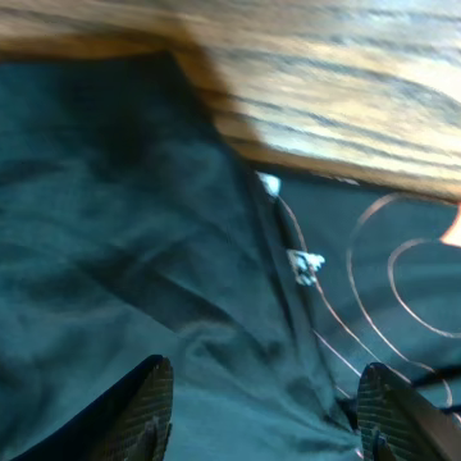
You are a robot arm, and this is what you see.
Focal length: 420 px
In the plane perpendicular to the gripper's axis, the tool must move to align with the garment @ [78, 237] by 0.057m to the left and 0.015m up.
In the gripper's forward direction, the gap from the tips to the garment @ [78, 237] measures 0.042m.
